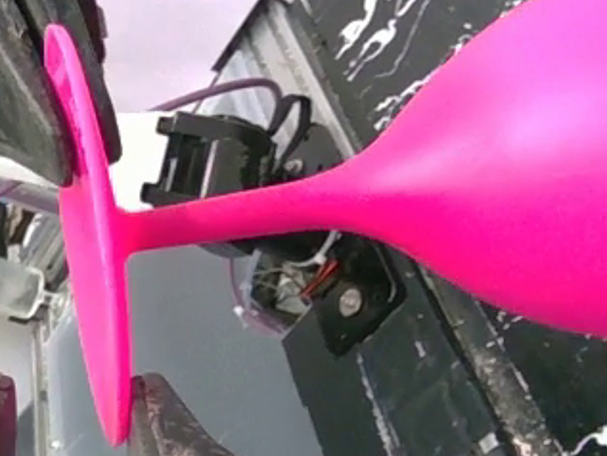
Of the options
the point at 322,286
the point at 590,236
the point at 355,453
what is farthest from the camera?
the point at 322,286

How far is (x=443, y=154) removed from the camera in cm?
15.7

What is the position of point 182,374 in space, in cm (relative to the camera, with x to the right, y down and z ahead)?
(-11.0, 13.3, 74.7)

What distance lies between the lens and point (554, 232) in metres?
0.15

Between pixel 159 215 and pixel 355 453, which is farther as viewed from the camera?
pixel 355 453

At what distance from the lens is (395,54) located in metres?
0.64

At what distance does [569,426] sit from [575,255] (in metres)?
0.31

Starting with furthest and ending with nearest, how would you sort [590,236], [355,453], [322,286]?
[322,286], [355,453], [590,236]

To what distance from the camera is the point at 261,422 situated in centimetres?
62.7

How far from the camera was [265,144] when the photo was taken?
1.808ft

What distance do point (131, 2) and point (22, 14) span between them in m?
0.65

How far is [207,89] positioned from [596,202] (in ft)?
2.28

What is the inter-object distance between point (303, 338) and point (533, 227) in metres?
0.48

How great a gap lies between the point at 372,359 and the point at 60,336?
0.59 meters

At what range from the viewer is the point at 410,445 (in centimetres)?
50.9

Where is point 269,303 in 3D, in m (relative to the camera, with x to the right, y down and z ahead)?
(-0.030, 0.060, 0.669)

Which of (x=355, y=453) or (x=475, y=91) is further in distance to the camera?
(x=355, y=453)

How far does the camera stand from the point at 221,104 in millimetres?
850

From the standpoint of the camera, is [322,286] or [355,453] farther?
[322,286]

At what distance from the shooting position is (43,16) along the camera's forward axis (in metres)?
0.17

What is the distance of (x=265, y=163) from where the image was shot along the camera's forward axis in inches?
21.97

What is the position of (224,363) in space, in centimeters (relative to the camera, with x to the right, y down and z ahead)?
(-6.7, 11.3, 69.6)
